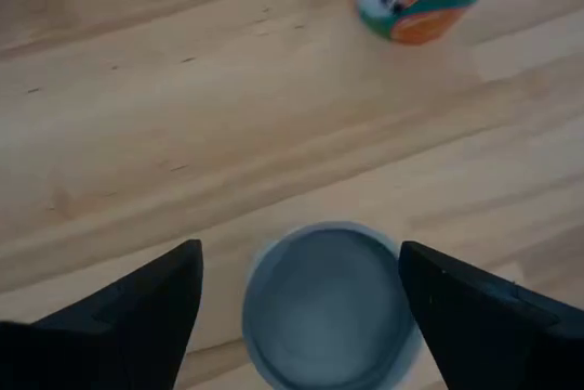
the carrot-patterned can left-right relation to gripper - right
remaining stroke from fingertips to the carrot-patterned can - 9.8 cm
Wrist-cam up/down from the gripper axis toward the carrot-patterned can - up
